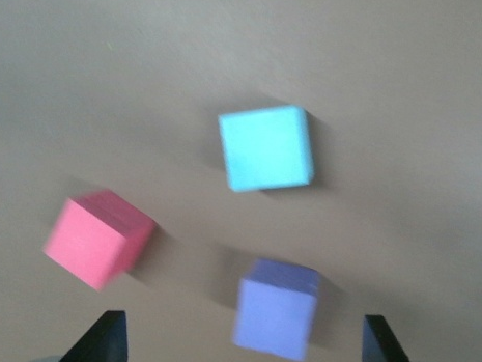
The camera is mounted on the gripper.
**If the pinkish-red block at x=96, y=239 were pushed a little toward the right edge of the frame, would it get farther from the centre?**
No

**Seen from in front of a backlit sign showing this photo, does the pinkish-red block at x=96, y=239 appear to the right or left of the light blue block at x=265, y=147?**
Left

